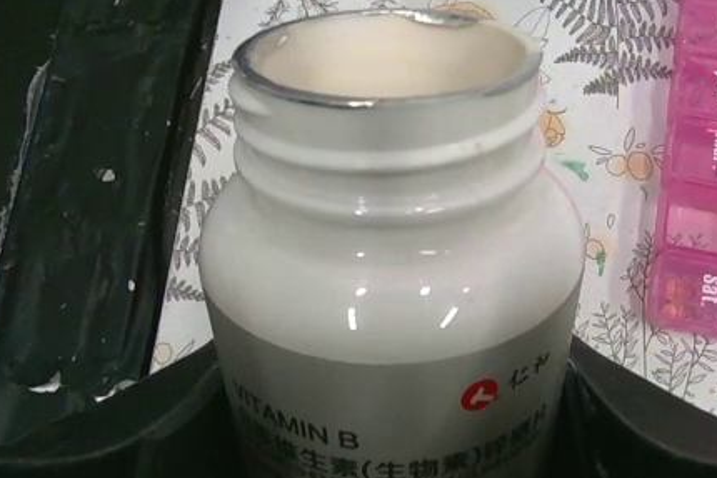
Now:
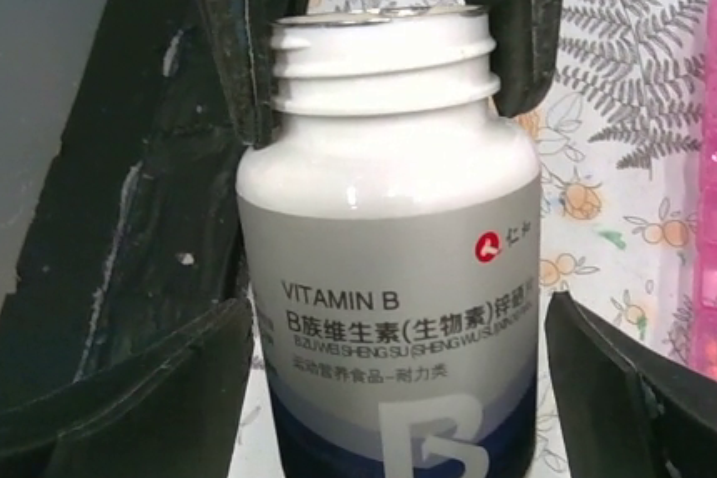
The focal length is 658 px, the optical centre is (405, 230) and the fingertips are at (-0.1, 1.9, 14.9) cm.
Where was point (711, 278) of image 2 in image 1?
[674, 215]
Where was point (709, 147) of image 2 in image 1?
[682, 76]
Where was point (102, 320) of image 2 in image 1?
[9, 242]
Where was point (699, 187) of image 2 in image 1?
[668, 118]
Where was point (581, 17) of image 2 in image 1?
out of view
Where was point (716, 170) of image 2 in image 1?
[686, 101]
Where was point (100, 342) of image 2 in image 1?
[8, 266]
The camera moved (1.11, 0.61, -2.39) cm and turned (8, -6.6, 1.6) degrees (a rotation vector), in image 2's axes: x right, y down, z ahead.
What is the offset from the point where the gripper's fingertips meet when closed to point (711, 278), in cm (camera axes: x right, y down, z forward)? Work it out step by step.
Match in image 1: (674, 215)
Lens distortion: small
With the camera's turn undone = (674, 215) rotated by (-8, 6.6, -1.6) degrees = (770, 300)
Parallax in x = 770 - 711 = 59 px
Pixels from centre = 770 - 405 = 365 px
Depth = (focal length · move right - pixels from centre · move ahead) / parallax = (658 · 1.11 - 365 · (-2.39)) / 59 = (730.38 - (-872.35)) / 59 = 1602.73 / 59 = 27.2 cm
Right of the camera = (x - centre x) · depth / focal length = (711 - 405) · 27.2 / 658 = 12.6 cm
Down from the camera = (y - centre y) · depth / focal length = (278 - 230) · 27.2 / 658 = 2.0 cm
Offset = (right, down, depth) - fingertips = (12.6, 2.0, 27.2) - (-0.1, 1.9, 14.9) = (12.7, 0.1, 12.3) cm
Is that point where the fingertips would close? no
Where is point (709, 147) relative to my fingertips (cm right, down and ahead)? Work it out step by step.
Match in image 1: (682, 76)
Lens distortion: small
With the camera's turn undone = (682, 76) rotated by (-8, 6.6, -1.6) degrees = (765, 156)
Parallax in x = 765 - 709 = 56 px
Pixels from centre = 765 - 405 = 360 px
Depth = (focal length · move right - pixels from centre · move ahead) / parallax = (658 · 1.11 - 360 · (-2.39)) / 56 = (730.38 - (-860.4)) / 56 = 1590.78 / 56 = 28.4 cm
Right of the camera = (x - centre x) · depth / focal length = (709 - 405) · 28.4 / 658 = 13.1 cm
Down from the camera = (y - centre y) · depth / focal length = (147 - 230) · 28.4 / 658 = -3.6 cm
Offset = (right, down, depth) - fingertips = (13.1, -3.6, 28.4) - (-0.1, 1.9, 14.9) = (13.2, -5.5, 13.5) cm
Is that point where the fingertips would close? no
